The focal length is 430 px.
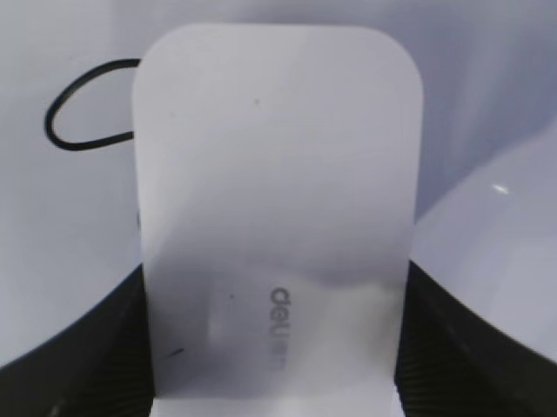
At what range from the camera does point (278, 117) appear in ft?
0.291

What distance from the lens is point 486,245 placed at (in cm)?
14.8

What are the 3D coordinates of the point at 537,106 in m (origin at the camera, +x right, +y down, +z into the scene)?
(0.078, -0.026, 0.130)

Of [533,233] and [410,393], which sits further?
[533,233]

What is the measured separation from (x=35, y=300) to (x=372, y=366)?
0.114 meters

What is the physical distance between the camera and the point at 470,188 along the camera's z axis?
139mm

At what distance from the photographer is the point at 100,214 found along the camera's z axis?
13.6 cm

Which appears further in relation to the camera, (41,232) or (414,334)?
(41,232)

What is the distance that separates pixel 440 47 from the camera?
0.123m

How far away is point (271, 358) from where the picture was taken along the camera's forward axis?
0.102 meters

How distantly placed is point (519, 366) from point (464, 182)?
7.9 cm

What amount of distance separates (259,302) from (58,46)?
0.290 feet

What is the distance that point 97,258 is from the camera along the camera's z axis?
0.142 m

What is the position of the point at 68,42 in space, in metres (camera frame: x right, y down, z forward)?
(-0.058, -0.041, 0.118)

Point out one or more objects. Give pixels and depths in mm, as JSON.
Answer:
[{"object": "eraser", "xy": [274, 174], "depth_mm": 91}]

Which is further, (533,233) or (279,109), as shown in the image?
(533,233)

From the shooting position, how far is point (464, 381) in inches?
2.80

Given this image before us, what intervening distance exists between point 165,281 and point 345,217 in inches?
1.67
